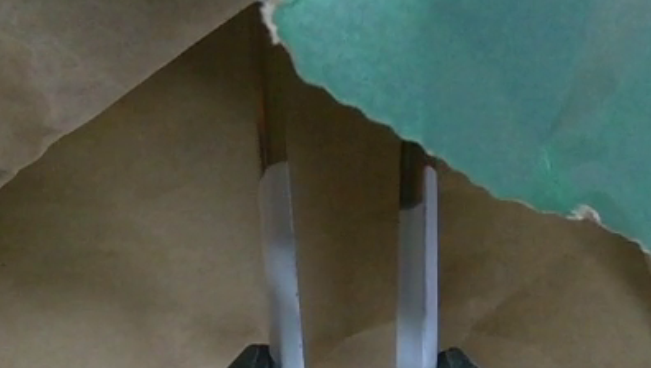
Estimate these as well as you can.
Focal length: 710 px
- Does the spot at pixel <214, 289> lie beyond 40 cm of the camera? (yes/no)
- no
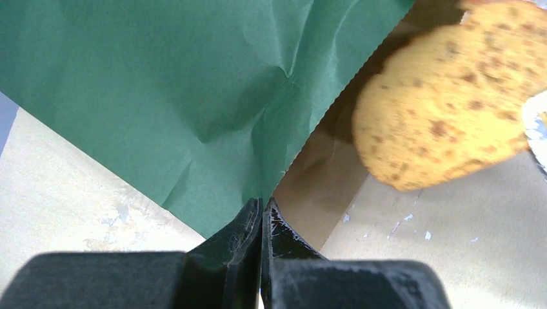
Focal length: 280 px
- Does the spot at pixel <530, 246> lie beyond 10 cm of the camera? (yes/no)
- yes
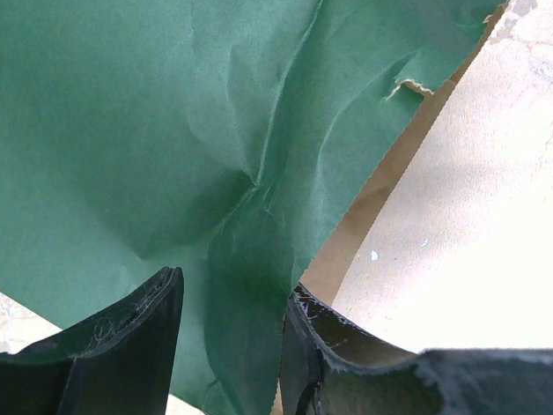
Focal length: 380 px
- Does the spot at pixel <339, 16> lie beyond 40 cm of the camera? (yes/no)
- no
